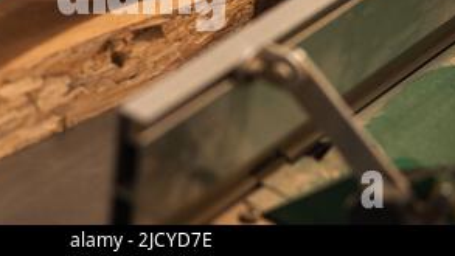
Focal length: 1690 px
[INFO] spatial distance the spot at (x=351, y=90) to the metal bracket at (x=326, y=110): 0.16 metres.
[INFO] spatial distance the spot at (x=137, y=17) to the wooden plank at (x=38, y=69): 0.10 metres.
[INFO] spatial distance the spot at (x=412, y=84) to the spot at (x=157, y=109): 0.33 metres.
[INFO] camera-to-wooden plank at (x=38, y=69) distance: 1.31 metres.
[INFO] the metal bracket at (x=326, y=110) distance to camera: 1.21 metres.
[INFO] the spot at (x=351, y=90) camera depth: 1.36 metres.
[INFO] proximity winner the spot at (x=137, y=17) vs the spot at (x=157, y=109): The spot at (x=157, y=109).
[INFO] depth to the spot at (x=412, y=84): 1.41 metres.
